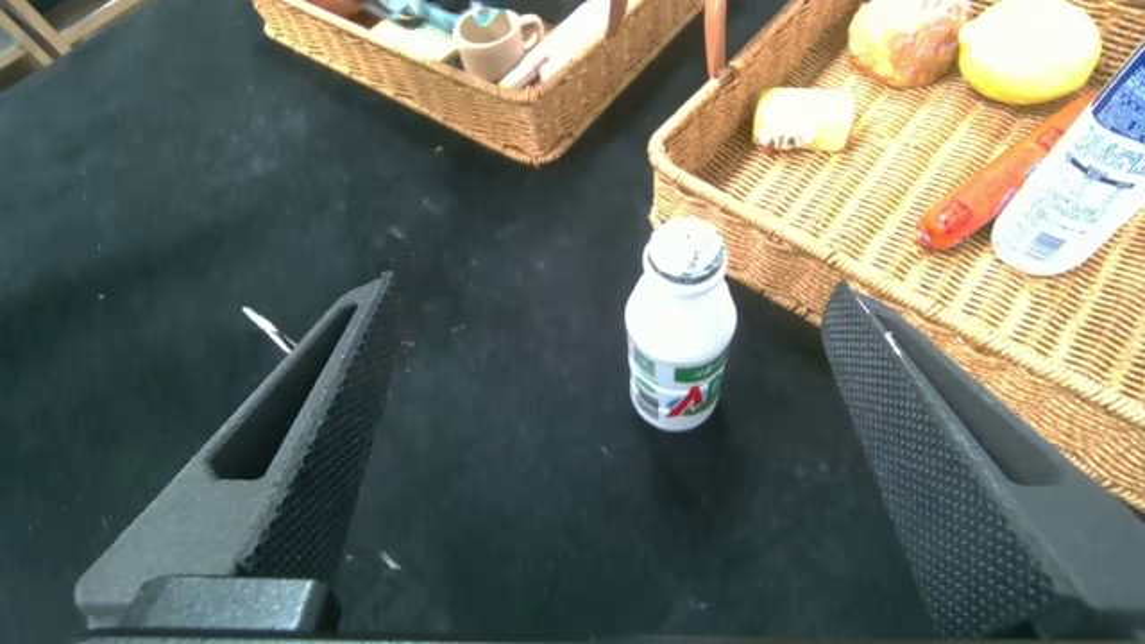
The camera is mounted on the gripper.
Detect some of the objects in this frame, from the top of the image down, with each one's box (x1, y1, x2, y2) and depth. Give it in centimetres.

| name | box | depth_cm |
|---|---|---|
| wicker basket | [649, 0, 1145, 508] | 32.8 |
| wicker basket | [254, 0, 703, 166] | 43.1 |
| wrapped bread bun | [848, 0, 970, 88] | 41.1 |
| yellow lemon | [959, 0, 1102, 106] | 38.4 |
| beige mug | [453, 7, 544, 82] | 47.6 |
| white plastic bottle | [991, 48, 1145, 275] | 28.8 |
| wrapped bread bun | [753, 88, 855, 152] | 40.8 |
| orange carrot | [916, 91, 1095, 250] | 35.2 |
| white plastic bottle | [624, 218, 737, 431] | 24.8 |

